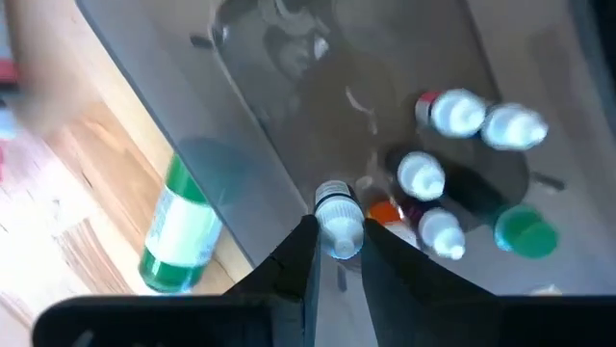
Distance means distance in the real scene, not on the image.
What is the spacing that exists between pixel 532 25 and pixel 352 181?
121mm

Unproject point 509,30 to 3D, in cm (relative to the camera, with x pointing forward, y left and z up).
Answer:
(15.7, -10.1, 7.4)

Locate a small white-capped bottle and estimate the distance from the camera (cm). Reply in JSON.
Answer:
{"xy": [336, 208], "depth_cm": 10.4}

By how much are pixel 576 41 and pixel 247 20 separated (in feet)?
0.55

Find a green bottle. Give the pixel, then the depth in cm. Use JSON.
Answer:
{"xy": [178, 231], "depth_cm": 15.2}

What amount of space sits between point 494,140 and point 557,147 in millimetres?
77

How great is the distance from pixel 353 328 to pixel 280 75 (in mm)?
167

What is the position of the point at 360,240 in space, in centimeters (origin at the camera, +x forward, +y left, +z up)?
(10.1, -1.6, -2.1)

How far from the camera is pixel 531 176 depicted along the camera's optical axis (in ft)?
0.59

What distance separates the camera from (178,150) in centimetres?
15.1

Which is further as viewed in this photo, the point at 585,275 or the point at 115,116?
the point at 585,275

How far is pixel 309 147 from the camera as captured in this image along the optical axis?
0.572ft

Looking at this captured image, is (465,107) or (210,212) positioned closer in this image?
(465,107)

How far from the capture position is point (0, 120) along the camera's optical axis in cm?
15.2

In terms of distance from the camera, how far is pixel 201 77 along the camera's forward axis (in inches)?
6.47

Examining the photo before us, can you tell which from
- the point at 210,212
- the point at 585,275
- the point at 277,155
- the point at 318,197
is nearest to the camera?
the point at 318,197

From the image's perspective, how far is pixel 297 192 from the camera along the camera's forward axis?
0.596 ft

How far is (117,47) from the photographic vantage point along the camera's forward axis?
160 millimetres

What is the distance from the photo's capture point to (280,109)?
169 mm
